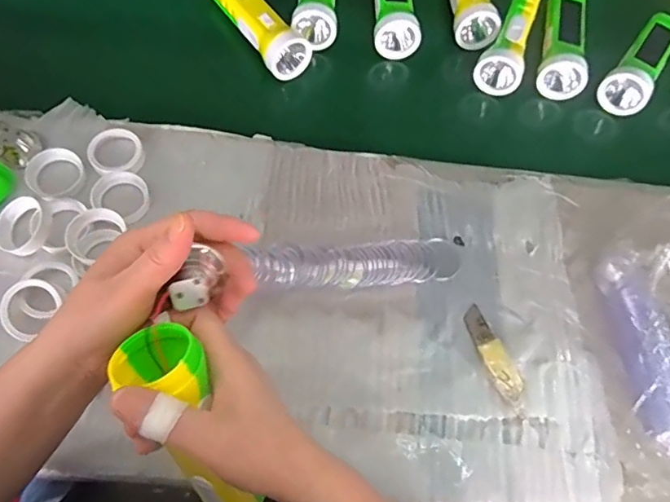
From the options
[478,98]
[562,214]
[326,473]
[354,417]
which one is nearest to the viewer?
[326,473]

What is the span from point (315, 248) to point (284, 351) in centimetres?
10.3

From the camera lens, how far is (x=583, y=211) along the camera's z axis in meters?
0.54

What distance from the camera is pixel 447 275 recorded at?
49.6 cm

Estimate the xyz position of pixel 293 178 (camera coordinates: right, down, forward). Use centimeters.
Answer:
(-4.3, -7.4, 52.0)

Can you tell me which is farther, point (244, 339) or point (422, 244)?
point (422, 244)

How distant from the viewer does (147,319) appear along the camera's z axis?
0.30 meters

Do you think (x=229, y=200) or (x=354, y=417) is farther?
(x=229, y=200)

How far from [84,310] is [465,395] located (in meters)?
0.32

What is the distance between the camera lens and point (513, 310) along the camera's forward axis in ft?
1.61

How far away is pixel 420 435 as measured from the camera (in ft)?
1.43

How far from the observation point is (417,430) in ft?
1.43

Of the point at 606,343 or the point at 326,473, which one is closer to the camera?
the point at 326,473

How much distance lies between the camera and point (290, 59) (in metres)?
0.56

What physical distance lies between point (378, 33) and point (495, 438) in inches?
17.41

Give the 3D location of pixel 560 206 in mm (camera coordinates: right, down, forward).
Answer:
(234, -46, 540)

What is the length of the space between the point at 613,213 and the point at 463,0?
29.7 cm

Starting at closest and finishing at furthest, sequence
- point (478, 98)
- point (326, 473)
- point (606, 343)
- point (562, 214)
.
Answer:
point (326, 473) → point (606, 343) → point (562, 214) → point (478, 98)

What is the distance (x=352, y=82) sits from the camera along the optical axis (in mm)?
630

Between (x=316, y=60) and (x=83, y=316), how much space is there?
452 millimetres

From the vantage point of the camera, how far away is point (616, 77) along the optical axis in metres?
0.58

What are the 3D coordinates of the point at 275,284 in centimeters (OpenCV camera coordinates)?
(-5.6, 3.1, 47.1)

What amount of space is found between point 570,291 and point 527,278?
0.04m
